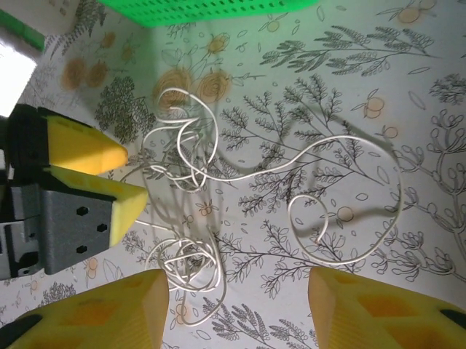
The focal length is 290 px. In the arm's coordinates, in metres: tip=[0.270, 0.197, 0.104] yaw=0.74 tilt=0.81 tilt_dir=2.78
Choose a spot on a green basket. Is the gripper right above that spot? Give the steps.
Green basket: at (148, 12)
Where the gripper would land: (301, 267)
Error right in the picture ≈ -0.100 m
Error up in the picture ≈ 0.200 m
Picture right, in the arm's axes = (cos(yaw), sin(yaw)) = (cos(0.74), sin(0.74)) = (0.738, 0.674)
Picture up, in the arm's axes = (-sin(yaw), cos(yaw)) = (-0.674, 0.738)
Move = error right * picture right + error up * picture up = -0.100 * (0.738, 0.674) + 0.200 * (-0.674, 0.738) = (-0.209, 0.080) m
Target = tip + move = (0.270, 0.197) + (-0.209, 0.080) = (0.061, 0.277) m
Length of the move = sqrt((-0.209)^2 + 0.080^2) = 0.224 m
Lined up (within 0.02 m)? 0.224 >= 0.02, so no
